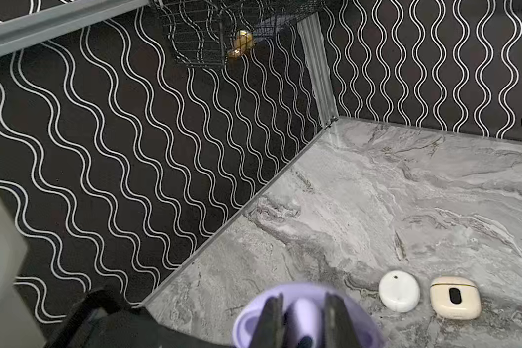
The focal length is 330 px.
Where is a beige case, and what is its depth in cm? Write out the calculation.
Position in the image: (463, 311)
Edge pixels: (430, 298), (479, 298)
Apparent span = 479 - 430 = 49 px
Physical span: about 5.3 cm
Depth = focal length * physical span / apparent span = 330 * 5.3 / 49 = 35.7 cm
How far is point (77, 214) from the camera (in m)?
0.473
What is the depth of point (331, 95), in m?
0.877
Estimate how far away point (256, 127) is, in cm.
72.7
